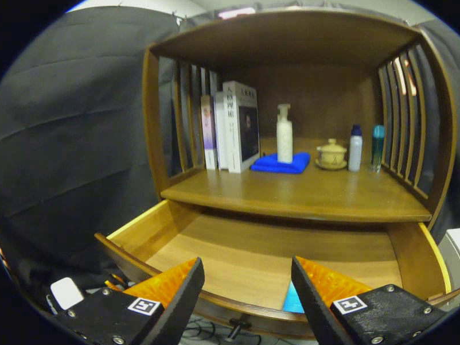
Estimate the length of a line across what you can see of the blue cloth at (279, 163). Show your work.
Actual size: about 15.2 cm
Endpoints: (253, 164), (308, 162)
Apparent size = sqrt((308 - 253)^2 + (164 - 162)^2) = 55 px
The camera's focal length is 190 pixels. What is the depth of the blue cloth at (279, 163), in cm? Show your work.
Distance from the camera = focal length * actual size / apparent size = 190 * 15.2 / 55 = 52.5 cm
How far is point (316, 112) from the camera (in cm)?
52.6
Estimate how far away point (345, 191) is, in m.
0.327
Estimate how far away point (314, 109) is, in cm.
52.6
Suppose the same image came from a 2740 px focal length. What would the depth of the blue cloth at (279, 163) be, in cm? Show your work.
Distance from the camera = focal length * actual size / apparent size = 2740 * 15.2 / 55 = 757.2 cm
